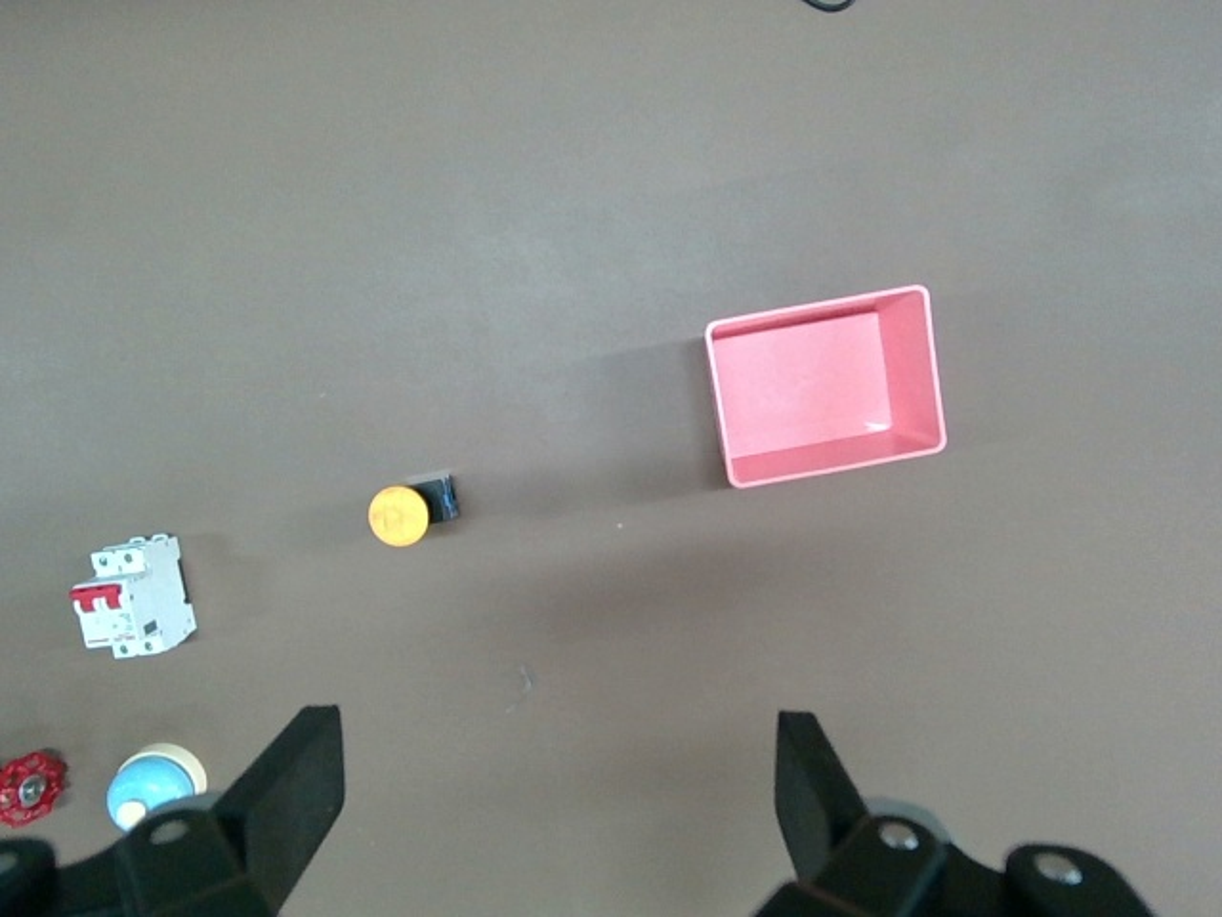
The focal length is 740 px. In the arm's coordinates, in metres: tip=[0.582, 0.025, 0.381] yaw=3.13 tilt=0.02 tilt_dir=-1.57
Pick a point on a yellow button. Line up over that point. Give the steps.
Yellow button: pixel (396, 511)
Where the gripper would land: (596, 490)
Error right in the picture: about -0.124 m
Error up in the picture: about 0.002 m
Picture right, in the arm's axes = (cos(yaw), sin(yaw)) = (cos(3.13), sin(3.13)) = (-1.000, 0.012)
Picture up, in the arm's axes = (-sin(yaw), cos(yaw)) = (-0.012, -1.000)
Move = error right * picture right + error up * picture up = -0.124 * (-1.000, 0.012) + 0.002 * (-0.012, -1.000) = (0.124, -0.003) m
Goal = tip + move = (0.582, 0.025) + (0.124, -0.003) = (0.706, 0.022) m
Distance to move = sqrt(0.124^2 + (-0.003)^2) = 0.124 m
Lined up before moving (within 0.02 m)? 0.124 >= 0.02, so no
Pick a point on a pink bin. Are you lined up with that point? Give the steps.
Pink bin: pixel (825, 386)
Where the gripper would land: (596, 490)
Error right in the picture: about 0.169 m
Error up in the picture: about 0.074 m
Picture right, in the arm's axes = (cos(yaw), sin(yaw)) = (cos(3.13), sin(3.13)) = (-1.000, 0.012)
Picture up, in the arm's axes = (-sin(yaw), cos(yaw)) = (-0.012, -1.000)
Move = error right * picture right + error up * picture up = 0.169 * (-1.000, 0.012) + 0.074 * (-0.012, -1.000) = (-0.170, -0.072) m
Goal = tip + move = (0.582, 0.025) + (-0.170, -0.072) = (0.412, -0.047) m
Distance to move = sqrt((-0.170)^2 + (-0.072)^2) = 0.185 m
Lined up (within 0.02 m)? 0.185 >= 0.02, so no
